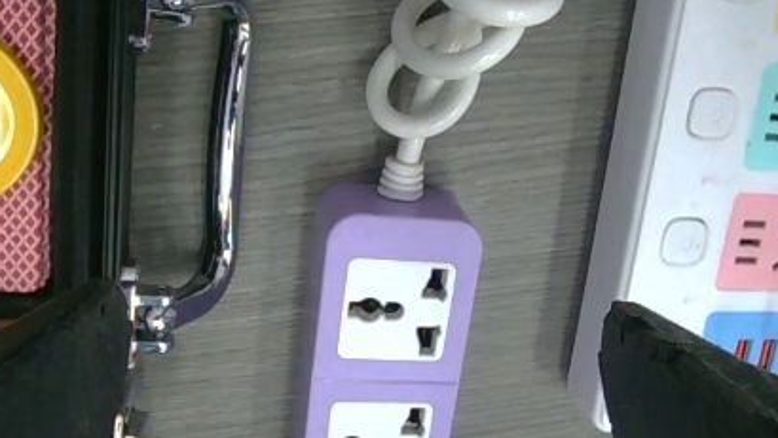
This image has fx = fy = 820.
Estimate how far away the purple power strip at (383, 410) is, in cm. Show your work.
Actual size ≈ 4.8 cm
Opposite edges: (307, 404), (452, 417)
Apparent size = √((452 - 307)² + (417 - 404)²) = 146 px
Distance from the camera = focal length · actual size / apparent size = 820 · 4.8 / 146 = 27.0 cm
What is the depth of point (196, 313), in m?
0.253
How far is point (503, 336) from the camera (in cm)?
30.0
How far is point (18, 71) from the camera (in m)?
0.216
